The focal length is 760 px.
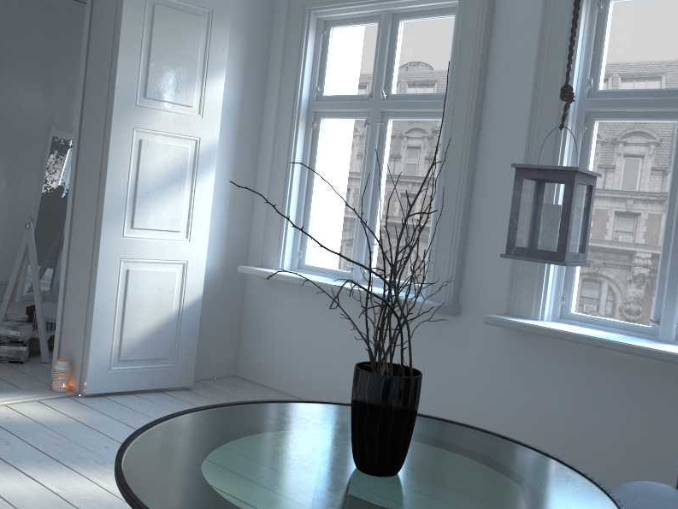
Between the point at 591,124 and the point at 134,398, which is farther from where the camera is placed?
the point at 134,398

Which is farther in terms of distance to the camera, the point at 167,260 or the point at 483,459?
the point at 167,260

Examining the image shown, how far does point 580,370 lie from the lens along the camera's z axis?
3.51m

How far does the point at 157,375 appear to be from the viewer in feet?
14.3

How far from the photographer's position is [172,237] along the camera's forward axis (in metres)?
4.32

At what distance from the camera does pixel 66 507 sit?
2712 millimetres

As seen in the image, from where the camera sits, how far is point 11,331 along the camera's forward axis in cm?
462

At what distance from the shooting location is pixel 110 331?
13.6ft

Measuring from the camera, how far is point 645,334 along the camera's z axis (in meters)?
3.37

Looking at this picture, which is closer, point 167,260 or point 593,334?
point 593,334

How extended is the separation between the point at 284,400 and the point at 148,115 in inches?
85.4

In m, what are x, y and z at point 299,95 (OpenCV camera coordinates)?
(-0.24, -0.98, 4.63)

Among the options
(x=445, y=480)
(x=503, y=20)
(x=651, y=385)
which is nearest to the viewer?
(x=445, y=480)

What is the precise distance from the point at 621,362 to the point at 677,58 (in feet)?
4.44

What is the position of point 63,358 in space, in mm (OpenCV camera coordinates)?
(-1551, 587, 4242)

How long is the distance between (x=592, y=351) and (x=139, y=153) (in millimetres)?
2538

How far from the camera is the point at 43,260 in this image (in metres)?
5.00

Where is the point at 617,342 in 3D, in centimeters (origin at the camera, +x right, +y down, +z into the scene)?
(115, 36, 318)

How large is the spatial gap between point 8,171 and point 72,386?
10.8 feet

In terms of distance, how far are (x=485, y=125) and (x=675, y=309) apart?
4.15ft

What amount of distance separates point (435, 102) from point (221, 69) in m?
1.27

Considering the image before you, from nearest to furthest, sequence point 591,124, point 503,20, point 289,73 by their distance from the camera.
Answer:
point 591,124
point 503,20
point 289,73

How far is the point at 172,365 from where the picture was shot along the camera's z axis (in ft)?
14.5
